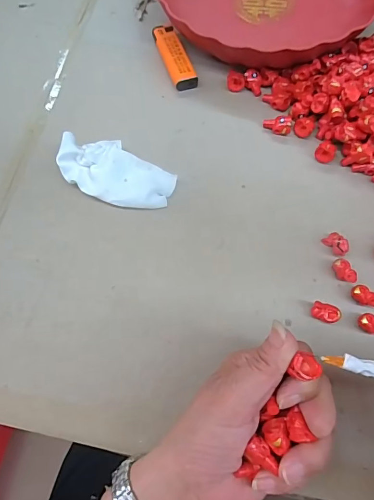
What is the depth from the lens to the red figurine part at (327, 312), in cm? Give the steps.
Opposite edges: (311, 307), (340, 317)
Real size across the line of sight ≈ 2.4 cm
Size in the image = sqrt((340 - 311)^2 + (317 - 307)^2) = 31 px
Focal length ≈ 360 px
Depth = focal length * real size / size in the image = 360 * 2.4 / 31 = 27.9 cm
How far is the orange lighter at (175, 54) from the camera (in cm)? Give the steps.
Opposite edges: (160, 25), (189, 89)
Real size across the line of sight ≈ 7.1 cm
Size in the image = sqrt((189 - 160)^2 + (89 - 25)^2) = 70 px
Depth = focal length * real size / size in the image = 360 * 7.1 / 70 = 36.5 cm
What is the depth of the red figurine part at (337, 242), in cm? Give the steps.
Opposite edges: (328, 234), (346, 253)
Real size across the line of sight ≈ 2.2 cm
Size in the image = sqrt((346 - 328)^2 + (253 - 234)^2) = 26 px
Depth = focal length * real size / size in the image = 360 * 2.2 / 26 = 30.5 cm
